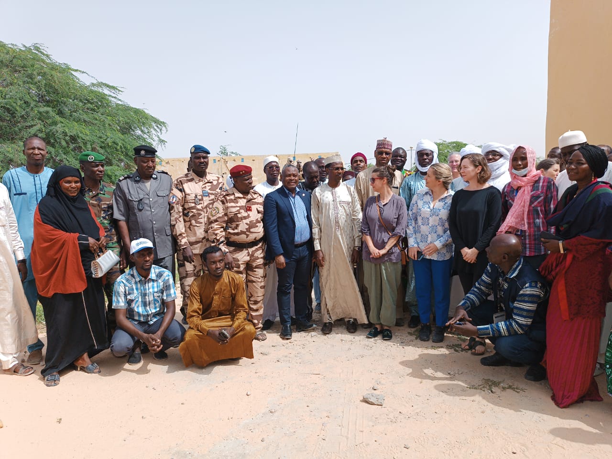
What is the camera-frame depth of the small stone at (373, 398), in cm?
339.1
